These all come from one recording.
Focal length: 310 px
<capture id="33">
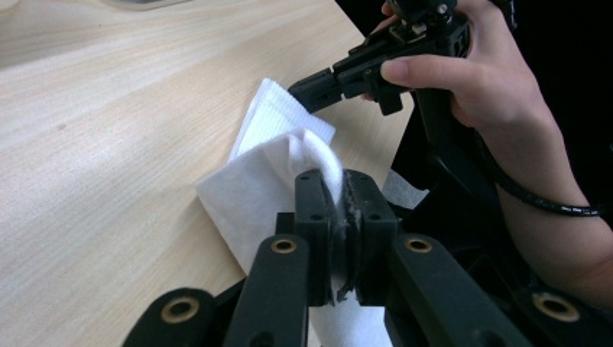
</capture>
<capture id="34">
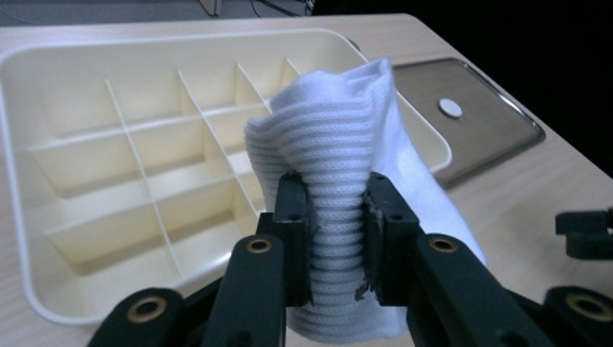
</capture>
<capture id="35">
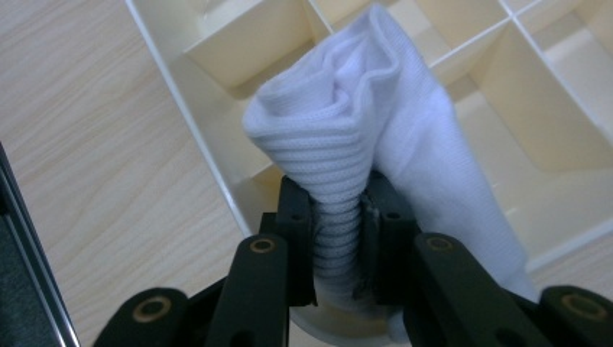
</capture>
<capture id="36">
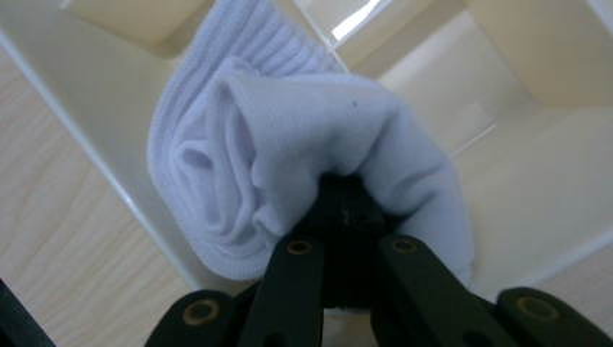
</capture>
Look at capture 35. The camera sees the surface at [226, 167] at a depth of 110 mm.
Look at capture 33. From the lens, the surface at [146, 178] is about 172 mm away.
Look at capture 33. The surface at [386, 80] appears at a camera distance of 219 mm.
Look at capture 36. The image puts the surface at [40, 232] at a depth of 174 mm.
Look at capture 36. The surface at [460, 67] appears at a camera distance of 130 mm.
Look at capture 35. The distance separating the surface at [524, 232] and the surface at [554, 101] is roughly 64 mm.
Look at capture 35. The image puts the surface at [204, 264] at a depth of 180 mm.
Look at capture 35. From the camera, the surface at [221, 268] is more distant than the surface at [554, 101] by 61 mm.
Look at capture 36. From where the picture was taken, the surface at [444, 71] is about 131 mm away.
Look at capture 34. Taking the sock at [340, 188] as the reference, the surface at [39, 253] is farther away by 71 mm.
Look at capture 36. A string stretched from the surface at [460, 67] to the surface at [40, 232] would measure 230 mm.
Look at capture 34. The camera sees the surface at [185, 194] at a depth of 212 mm.
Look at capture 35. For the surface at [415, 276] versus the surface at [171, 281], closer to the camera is the surface at [415, 276].
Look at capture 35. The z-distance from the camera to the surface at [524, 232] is 148 mm.
